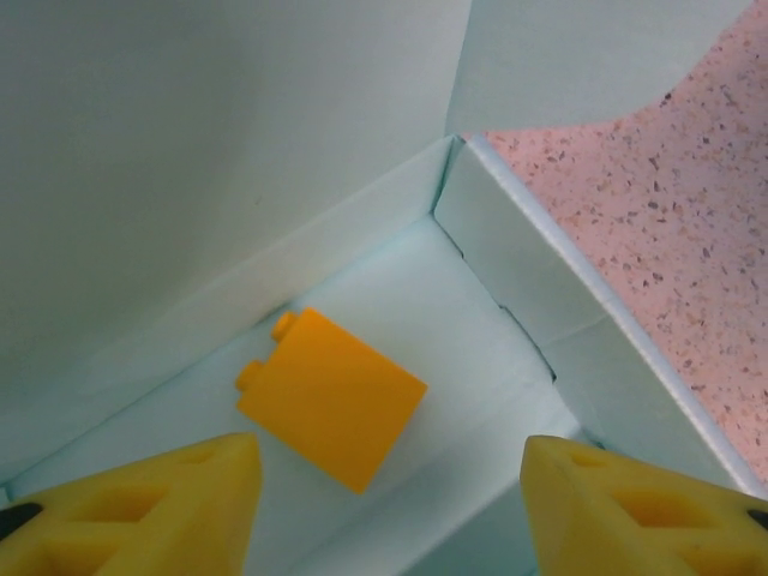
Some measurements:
Is the closest approach of the TCP's axis to the paper box near [516, 258] within 29 mm? Answer yes or no.
No
Please report the distance between the lens and the paper box near [516, 258]. Measure in mm. Roughly is fine. Reply in plain English.
It's roughly 119 mm from the lens.
